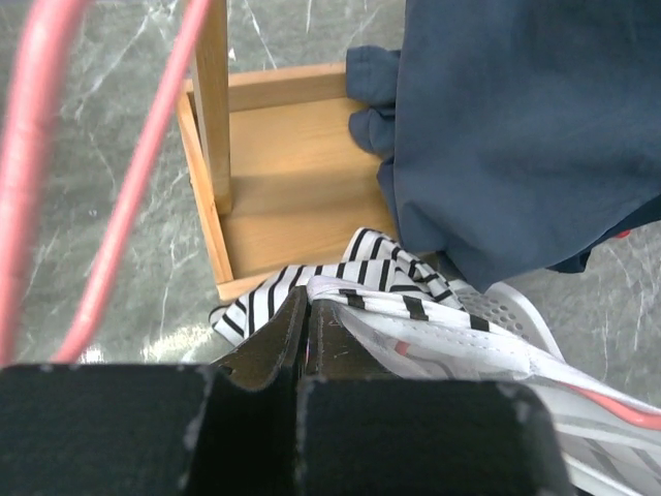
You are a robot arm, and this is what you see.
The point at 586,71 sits 242 mm from the camera.
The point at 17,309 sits 373 mm from the camera.
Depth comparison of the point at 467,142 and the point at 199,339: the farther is the point at 199,339.
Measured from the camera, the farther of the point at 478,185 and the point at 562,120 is the point at 478,185.
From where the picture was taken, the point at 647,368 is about 499 mm away.
